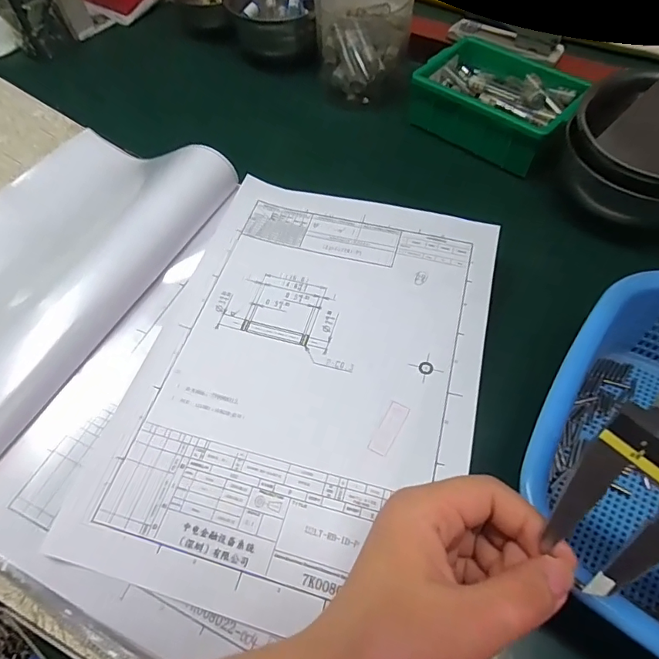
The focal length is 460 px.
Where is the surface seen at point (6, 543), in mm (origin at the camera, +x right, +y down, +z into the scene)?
(-178, 118, 251)

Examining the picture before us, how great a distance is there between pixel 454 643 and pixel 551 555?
0.057 meters

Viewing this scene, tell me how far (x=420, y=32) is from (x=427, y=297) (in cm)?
37.1

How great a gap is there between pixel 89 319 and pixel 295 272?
0.146 metres

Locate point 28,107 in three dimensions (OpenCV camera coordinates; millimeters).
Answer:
(-287, -212, 437)

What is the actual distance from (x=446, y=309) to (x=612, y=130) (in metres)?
0.212

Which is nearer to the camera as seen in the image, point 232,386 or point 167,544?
point 167,544

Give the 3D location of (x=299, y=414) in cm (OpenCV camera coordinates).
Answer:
(-1.9, 5.3, 28.6)

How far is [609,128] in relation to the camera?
1.212ft

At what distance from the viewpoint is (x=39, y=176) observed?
0.418 metres

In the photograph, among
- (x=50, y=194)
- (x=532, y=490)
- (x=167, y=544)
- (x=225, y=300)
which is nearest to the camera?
(x=532, y=490)

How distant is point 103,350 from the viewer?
31.4 centimetres

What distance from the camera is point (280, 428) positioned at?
0.921 feet

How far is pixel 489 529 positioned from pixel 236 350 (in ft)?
0.613

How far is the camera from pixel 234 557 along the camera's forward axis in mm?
242

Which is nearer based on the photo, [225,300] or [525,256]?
[225,300]

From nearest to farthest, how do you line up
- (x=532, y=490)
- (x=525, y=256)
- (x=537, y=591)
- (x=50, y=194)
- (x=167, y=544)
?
(x=537, y=591)
(x=532, y=490)
(x=167, y=544)
(x=50, y=194)
(x=525, y=256)

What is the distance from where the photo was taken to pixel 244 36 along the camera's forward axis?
0.525m

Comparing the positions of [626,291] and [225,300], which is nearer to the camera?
[626,291]

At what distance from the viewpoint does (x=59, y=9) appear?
0.553 meters

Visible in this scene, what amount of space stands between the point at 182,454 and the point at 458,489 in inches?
6.44

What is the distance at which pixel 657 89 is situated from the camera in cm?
35.3

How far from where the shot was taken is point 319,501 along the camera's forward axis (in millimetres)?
255
